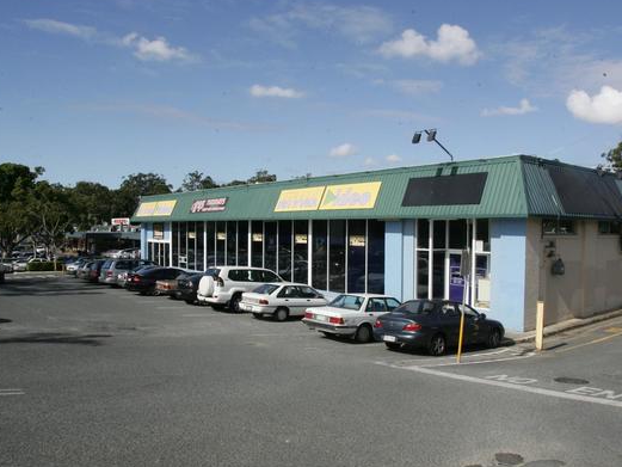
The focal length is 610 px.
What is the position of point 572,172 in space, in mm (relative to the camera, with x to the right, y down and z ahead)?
(9220, -2147, 21822)

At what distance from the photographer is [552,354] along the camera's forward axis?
16.2 metres

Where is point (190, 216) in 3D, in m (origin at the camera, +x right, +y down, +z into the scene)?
(-6.98, -0.96, 35.09)

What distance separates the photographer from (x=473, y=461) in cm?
706

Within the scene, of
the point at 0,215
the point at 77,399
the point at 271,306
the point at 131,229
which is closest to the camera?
the point at 77,399

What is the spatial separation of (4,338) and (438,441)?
1168cm

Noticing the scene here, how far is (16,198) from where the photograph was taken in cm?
5958

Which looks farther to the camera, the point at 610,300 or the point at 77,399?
the point at 610,300

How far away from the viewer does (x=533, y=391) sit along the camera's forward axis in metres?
11.3

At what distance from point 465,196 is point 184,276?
41.8 ft

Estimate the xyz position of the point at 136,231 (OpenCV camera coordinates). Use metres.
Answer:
(-19.49, -0.26, 67.64)

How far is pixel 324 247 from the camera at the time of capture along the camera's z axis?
26.4 m

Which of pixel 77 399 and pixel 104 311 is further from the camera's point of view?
pixel 104 311

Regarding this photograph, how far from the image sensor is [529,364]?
14466mm

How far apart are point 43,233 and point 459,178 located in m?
45.1

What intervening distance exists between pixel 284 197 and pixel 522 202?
12261 millimetres

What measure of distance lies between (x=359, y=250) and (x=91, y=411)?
56.4 feet

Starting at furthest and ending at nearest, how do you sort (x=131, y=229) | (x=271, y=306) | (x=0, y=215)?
(x=131, y=229)
(x=0, y=215)
(x=271, y=306)

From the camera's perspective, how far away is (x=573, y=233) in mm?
21783

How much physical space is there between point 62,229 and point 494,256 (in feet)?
150

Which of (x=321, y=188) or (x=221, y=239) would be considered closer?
(x=321, y=188)

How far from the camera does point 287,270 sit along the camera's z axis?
2844cm

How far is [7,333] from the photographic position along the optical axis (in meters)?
15.8
